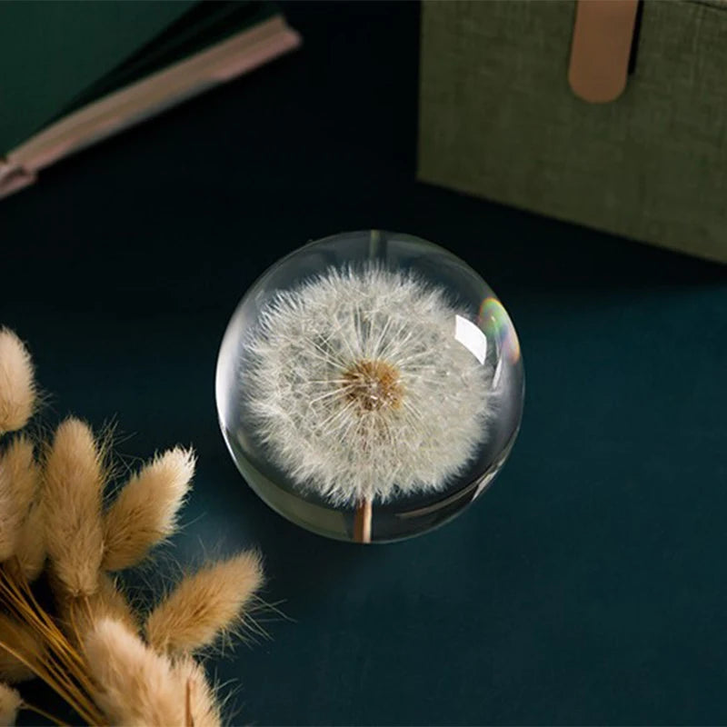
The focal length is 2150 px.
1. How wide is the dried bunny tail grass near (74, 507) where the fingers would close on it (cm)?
About 1.3 centimeters, judging by the image.
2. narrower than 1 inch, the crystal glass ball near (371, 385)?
no
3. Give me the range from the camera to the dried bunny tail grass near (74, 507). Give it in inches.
Depth: 20.0 inches.
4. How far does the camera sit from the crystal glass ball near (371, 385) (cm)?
51.4 centimeters.
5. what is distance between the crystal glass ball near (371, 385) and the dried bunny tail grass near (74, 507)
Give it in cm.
About 7.6 centimeters, straight-line.
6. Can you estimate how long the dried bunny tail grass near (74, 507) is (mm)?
around 42 millimeters
